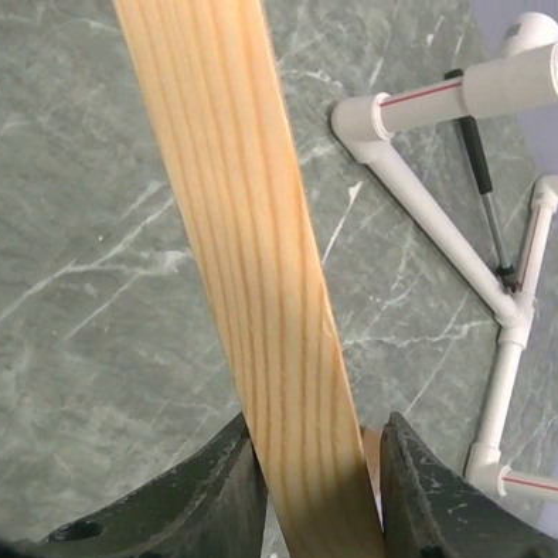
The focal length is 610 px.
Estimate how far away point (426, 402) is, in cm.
62.2
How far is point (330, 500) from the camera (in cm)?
12.4
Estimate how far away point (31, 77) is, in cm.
30.3
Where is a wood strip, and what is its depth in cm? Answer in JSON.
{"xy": [197, 41], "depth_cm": 9.4}
